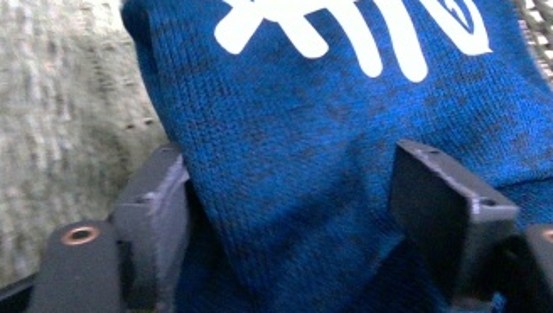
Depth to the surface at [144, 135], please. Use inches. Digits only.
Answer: 7.5
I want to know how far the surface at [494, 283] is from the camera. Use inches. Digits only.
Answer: 2.9
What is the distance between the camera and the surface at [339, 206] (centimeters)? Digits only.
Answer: 10.1
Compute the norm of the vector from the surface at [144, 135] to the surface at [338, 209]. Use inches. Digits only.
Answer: 5.1
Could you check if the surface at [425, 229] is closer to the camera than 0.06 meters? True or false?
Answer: false
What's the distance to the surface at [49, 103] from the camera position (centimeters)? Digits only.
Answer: 12.4
